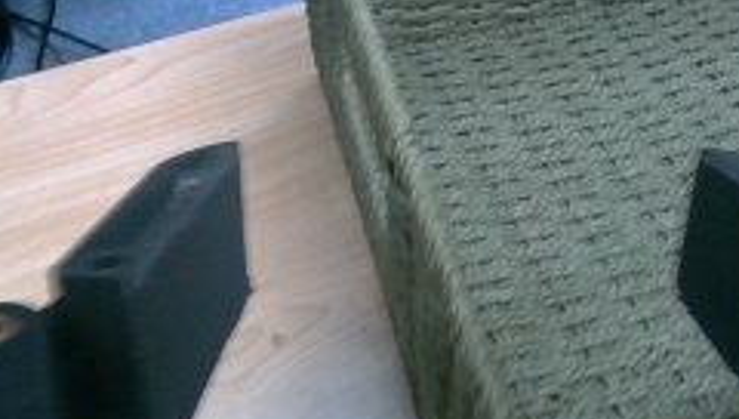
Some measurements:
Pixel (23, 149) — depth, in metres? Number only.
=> 0.32
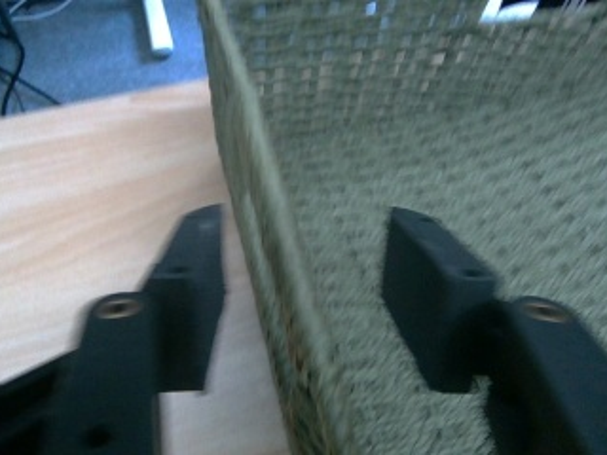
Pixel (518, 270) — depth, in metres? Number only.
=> 0.23
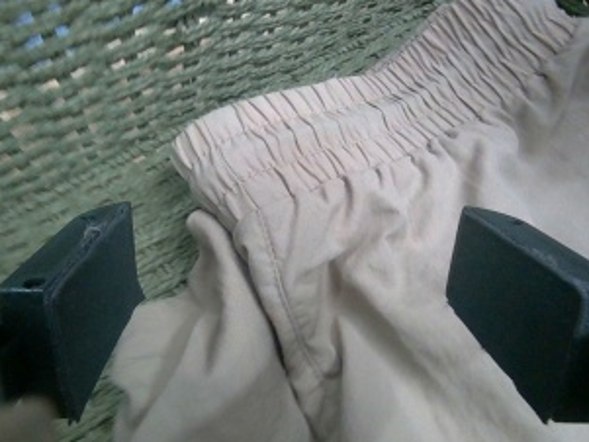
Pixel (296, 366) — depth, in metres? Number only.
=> 0.14
